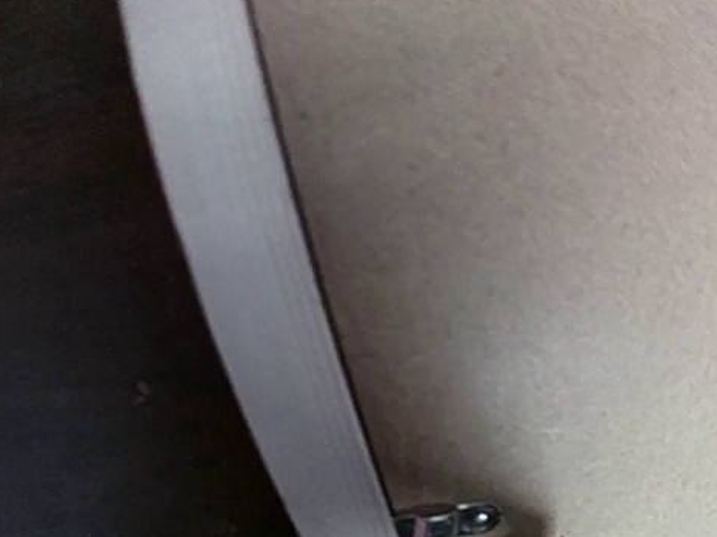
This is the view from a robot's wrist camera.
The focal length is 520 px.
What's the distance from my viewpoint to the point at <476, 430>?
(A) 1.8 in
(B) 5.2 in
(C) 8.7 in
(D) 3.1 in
(D) 3.1 in
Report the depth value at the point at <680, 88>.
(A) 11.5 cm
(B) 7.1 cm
(B) 7.1 cm
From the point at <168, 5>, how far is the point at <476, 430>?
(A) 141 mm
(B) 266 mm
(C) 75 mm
(C) 75 mm
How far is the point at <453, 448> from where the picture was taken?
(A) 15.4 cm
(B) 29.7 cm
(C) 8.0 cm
(C) 8.0 cm
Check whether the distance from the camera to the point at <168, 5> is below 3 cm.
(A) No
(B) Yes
(A) No
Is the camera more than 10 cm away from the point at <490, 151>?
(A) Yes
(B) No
(B) No
